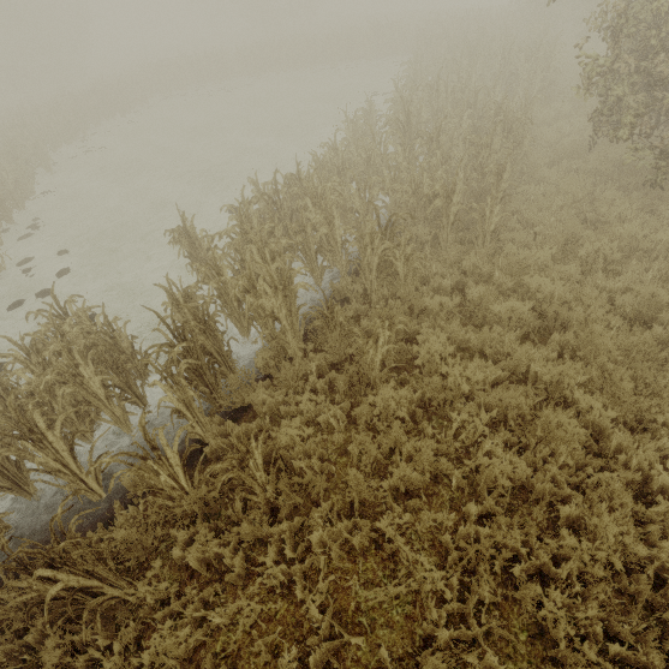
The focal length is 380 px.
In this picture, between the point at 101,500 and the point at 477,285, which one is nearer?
the point at 101,500

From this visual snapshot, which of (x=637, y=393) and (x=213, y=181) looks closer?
(x=637, y=393)

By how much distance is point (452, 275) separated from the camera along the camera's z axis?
7309mm

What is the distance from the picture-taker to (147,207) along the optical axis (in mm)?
14354

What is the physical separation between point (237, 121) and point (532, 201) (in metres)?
17.8

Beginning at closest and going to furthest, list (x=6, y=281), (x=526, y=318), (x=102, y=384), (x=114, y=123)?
(x=102, y=384)
(x=526, y=318)
(x=6, y=281)
(x=114, y=123)

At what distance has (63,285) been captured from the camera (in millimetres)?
10645

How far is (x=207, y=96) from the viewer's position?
27245 millimetres

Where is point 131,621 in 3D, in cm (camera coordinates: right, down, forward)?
(-210, 298, 382)

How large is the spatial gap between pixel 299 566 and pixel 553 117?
543 inches

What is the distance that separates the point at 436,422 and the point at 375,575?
6.99 feet

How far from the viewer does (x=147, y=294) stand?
9757mm

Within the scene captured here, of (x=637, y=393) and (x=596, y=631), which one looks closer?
(x=596, y=631)

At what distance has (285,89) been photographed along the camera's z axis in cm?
2530

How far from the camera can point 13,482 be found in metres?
5.10

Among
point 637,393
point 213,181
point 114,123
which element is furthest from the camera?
point 114,123

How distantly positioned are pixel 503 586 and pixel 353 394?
2.92 m

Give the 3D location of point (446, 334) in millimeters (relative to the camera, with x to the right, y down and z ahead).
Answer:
(1780, 15, 6176)

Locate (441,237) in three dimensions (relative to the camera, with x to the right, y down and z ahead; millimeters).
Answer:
(2115, -1909, 7752)

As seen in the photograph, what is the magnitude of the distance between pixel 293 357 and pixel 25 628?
4725mm

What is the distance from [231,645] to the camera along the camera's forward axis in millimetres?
3617

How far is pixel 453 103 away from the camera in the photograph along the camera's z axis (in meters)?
12.6

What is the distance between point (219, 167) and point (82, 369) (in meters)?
13.8
